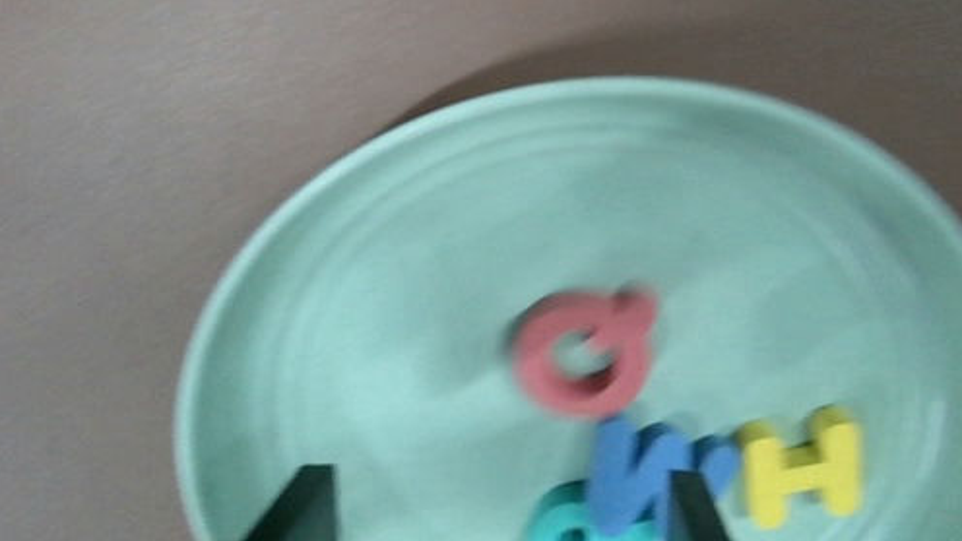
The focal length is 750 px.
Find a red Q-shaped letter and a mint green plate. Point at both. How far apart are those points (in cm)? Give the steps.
Red Q-shaped letter: at (613, 322), depth ~ 18.3 cm
Mint green plate: at (817, 280), depth ~ 18.6 cm
Difference across the image ~ 5.2 cm
Depth difference = 18.6 - 18.3 = 0.3 cm
Total distance = sqrt(difference across the image**2 + depth difference**2) = sqrt(5.2**2 + 0.3**2) = 5.2 cm
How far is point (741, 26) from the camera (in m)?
0.166
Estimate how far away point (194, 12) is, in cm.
16.2
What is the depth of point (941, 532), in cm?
19.6
